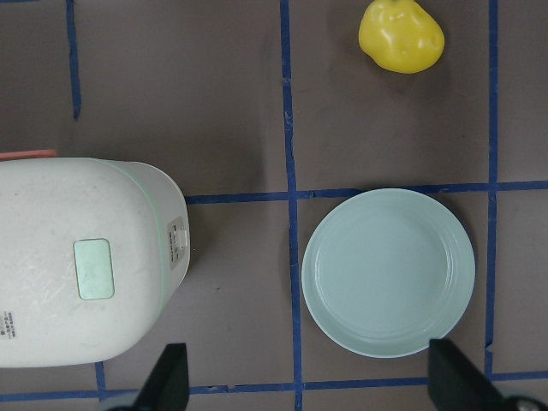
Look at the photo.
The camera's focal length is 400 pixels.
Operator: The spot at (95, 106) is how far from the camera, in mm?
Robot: 463 mm
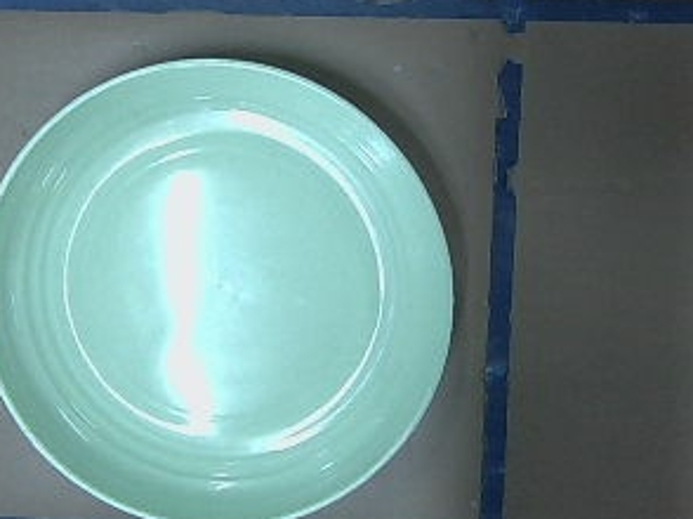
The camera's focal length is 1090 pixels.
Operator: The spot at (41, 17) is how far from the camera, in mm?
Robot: 466 mm
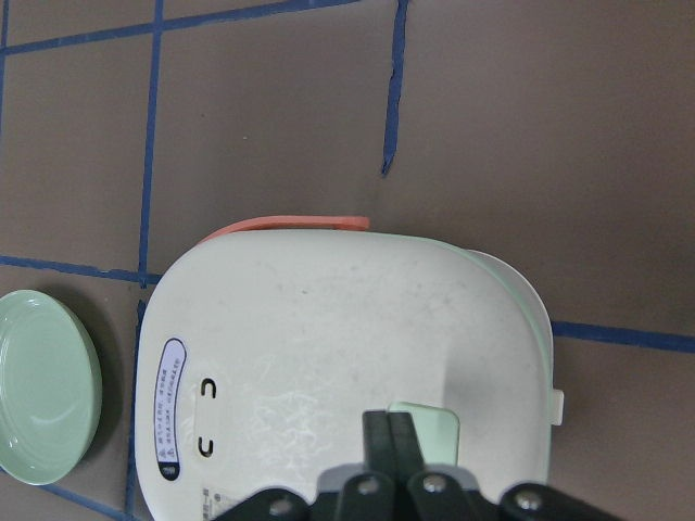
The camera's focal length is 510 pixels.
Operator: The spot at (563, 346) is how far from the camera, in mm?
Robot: 330 mm
